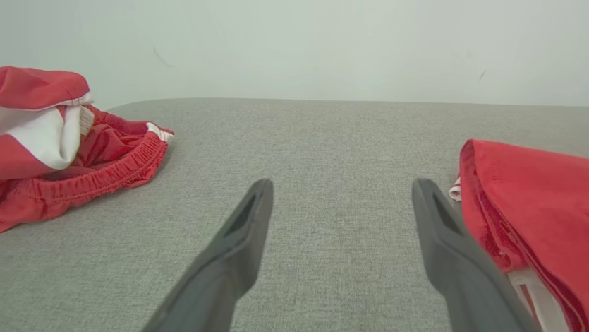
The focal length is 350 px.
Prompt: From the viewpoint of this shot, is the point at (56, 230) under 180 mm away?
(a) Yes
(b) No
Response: b

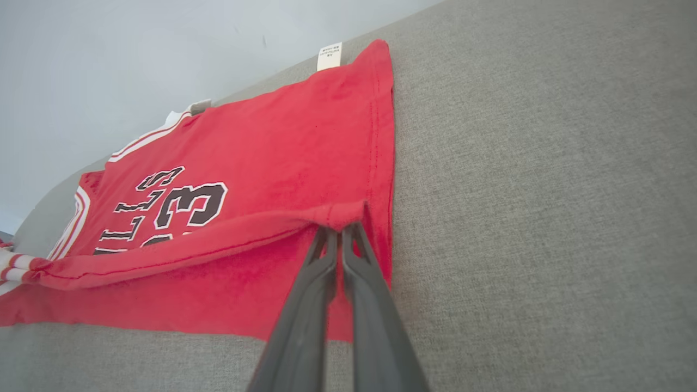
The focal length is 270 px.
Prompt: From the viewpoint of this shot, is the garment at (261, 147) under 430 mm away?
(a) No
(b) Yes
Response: b

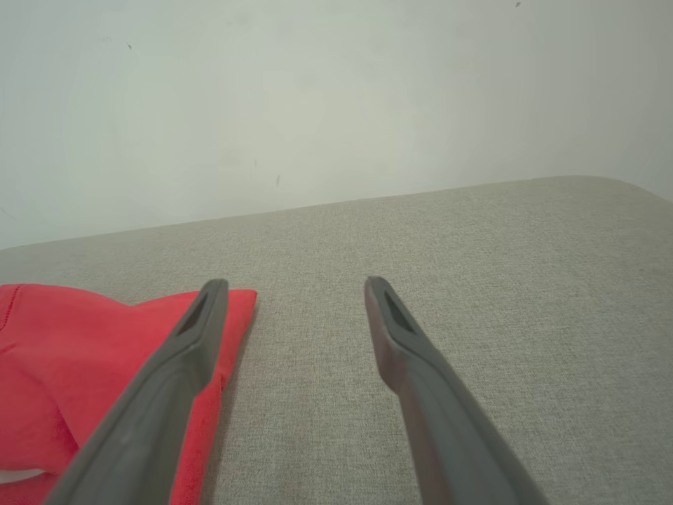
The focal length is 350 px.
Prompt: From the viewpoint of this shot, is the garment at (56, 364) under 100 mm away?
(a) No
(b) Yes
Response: a

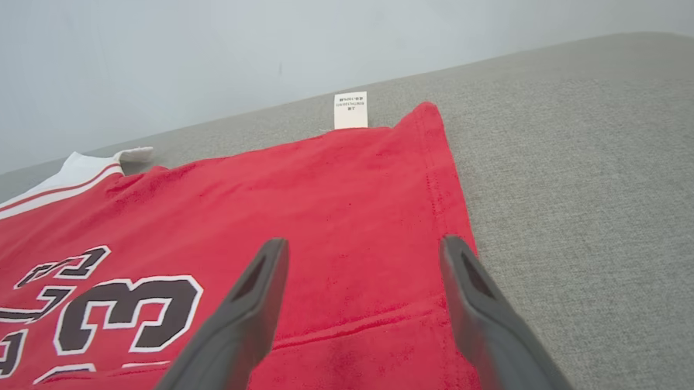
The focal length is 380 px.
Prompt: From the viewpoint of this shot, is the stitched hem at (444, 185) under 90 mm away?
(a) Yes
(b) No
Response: b

